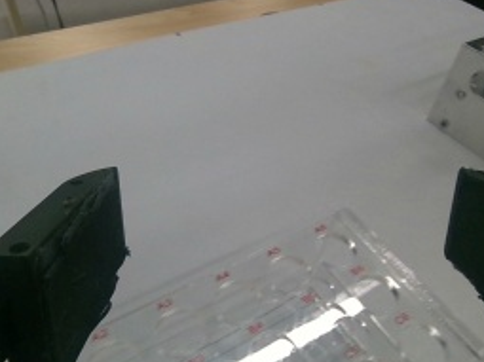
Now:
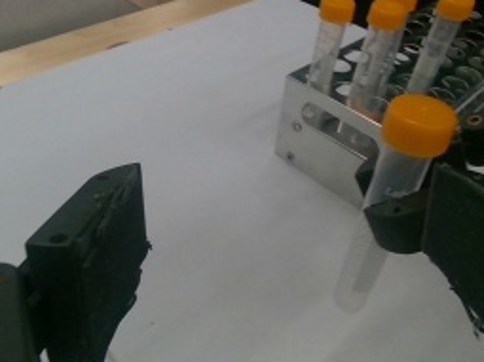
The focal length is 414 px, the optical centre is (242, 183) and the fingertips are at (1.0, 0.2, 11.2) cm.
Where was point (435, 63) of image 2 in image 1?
out of view
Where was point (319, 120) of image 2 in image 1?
out of view
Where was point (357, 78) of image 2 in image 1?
out of view
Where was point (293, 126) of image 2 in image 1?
[456, 93]
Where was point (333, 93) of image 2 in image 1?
out of view
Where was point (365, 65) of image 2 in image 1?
out of view
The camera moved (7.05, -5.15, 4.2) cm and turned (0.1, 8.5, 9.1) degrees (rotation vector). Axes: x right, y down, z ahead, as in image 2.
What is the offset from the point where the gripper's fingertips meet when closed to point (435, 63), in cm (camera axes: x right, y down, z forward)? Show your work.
Same point in image 1: out of view, so can't triangulate
Depth by eye: about 28.9 cm
Right of the camera: about 13.6 cm
Down from the camera: about -8.5 cm
Offset = (right, down, depth) - fingertips = (13.6, -8.5, 28.9) - (1.0, 0.2, 11.2) = (12.6, -8.7, 17.7) cm
Is that point where the fingertips would close? no
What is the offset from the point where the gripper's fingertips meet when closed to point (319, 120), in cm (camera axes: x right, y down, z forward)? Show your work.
Same point in image 1: out of view, so can't triangulate
Depth by eye: about 29.8 cm
Right of the camera = (x - centre x) * depth / focal length = (319 - 242) * 29.8 / 414 = 5.5 cm
Down from the camera = (y - centre y) * depth / focal length = (120 - 183) * 29.8 / 414 = -4.5 cm
Offset = (right, down, depth) - fingertips = (5.5, -4.5, 29.8) - (1.0, 0.2, 11.2) = (4.5, -4.7, 18.6) cm
Is that point where the fingertips would close? no
